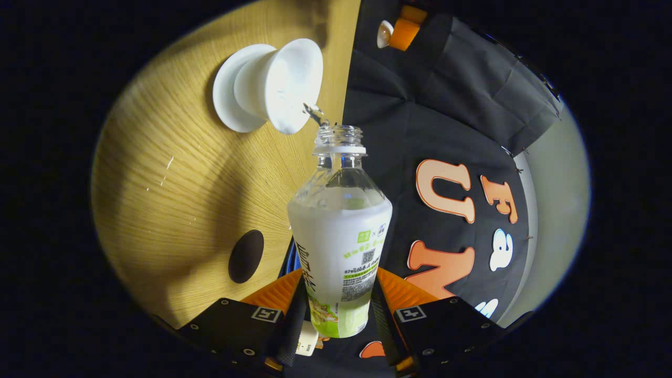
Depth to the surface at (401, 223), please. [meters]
Relative to the camera, the surface at (401, 223) sits at a depth of 0.545 meters.
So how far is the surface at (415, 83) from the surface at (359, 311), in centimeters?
The distance of the surface at (415, 83) from the surface at (359, 311) is about 96.1 centimeters.
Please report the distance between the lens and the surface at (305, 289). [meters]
The surface at (305, 289) has a depth from the camera of 0.109 meters.
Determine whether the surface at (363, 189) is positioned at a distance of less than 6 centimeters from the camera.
no
